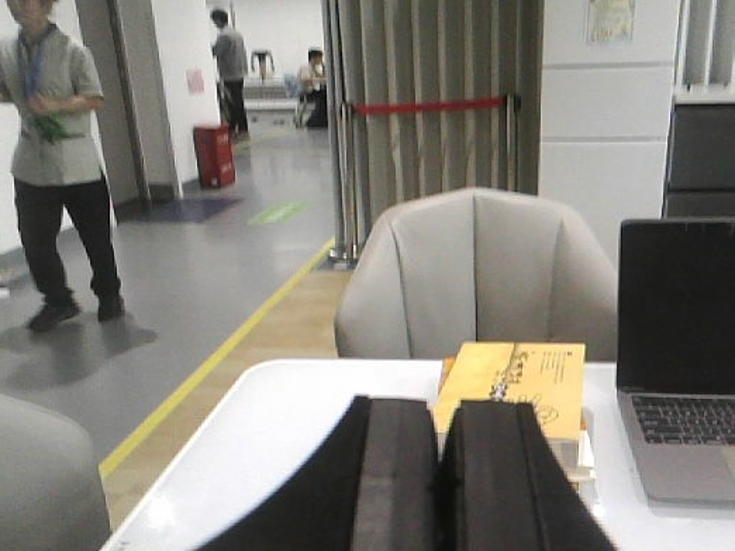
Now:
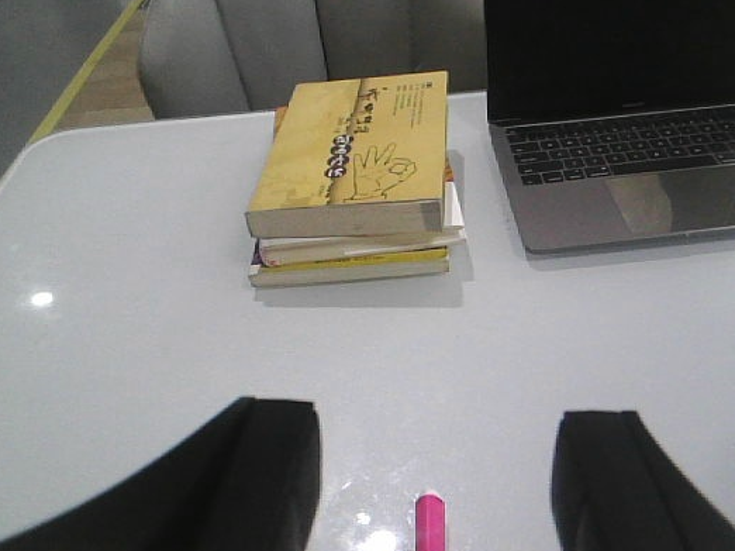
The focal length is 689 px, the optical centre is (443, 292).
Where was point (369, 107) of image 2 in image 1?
[521, 365]
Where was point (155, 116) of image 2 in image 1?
[340, 356]
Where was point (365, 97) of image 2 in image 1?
[517, 357]
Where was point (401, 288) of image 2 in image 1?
hidden
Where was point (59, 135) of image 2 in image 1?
[274, 363]
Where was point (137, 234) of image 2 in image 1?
hidden
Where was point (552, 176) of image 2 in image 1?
[672, 439]
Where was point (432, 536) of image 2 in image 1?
out of view
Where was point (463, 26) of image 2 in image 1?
[596, 312]
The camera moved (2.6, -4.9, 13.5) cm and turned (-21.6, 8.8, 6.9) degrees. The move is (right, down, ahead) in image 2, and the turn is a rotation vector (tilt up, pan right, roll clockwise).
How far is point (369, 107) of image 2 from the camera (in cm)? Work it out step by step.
Same point in image 1: (521, 365)
Lens distortion: small
Corrected for the turn = (521, 365) rotated by (21.6, -8.8, -6.9) degrees = (407, 97)
Parallax in x = 407 - 369 = 38 px
Pixels from centre = 407 - 443 = -36 px
Depth = (focal length * move right - pixels from centre * move ahead) / parallax = (689 * 2.6 - (-36) * 13.5) / 38 = (1791.4 - (-486)) / 38 = 2277.4 / 38 = 59.9 cm
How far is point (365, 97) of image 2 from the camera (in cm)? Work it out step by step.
Same point in image 1: (517, 357)
Lens distortion: small
Corrected for the turn = (517, 357) rotated by (21.6, -8.8, -6.9) degrees = (402, 89)
Parallax in x = 402 - 365 = 37 px
Pixels from centre = 402 - 443 = -41 px
Depth = (focal length * move right - pixels from centre * move ahead) / parallax = (689 * 2.6 - (-41) * 13.5) / 37 = (1791.4 - (-553.5)) / 37 = 2344.9 / 37 = 63.4 cm
